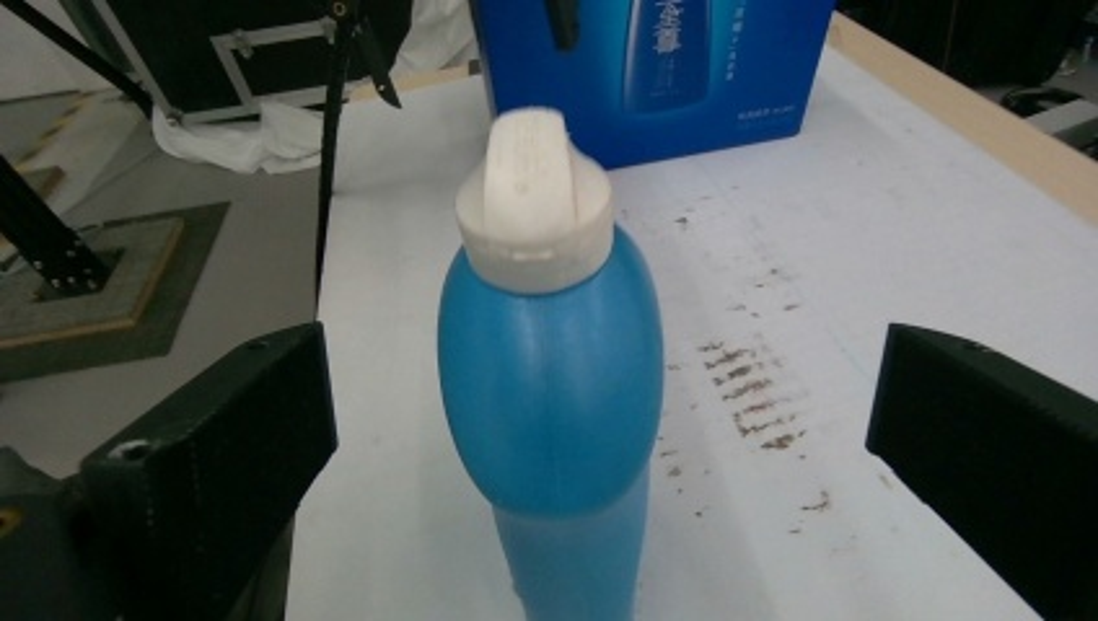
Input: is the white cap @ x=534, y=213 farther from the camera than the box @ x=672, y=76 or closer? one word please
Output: Closer.
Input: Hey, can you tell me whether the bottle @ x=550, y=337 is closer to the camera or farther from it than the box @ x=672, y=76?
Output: Closer.
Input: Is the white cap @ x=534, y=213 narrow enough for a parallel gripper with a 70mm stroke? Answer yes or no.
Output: Yes.
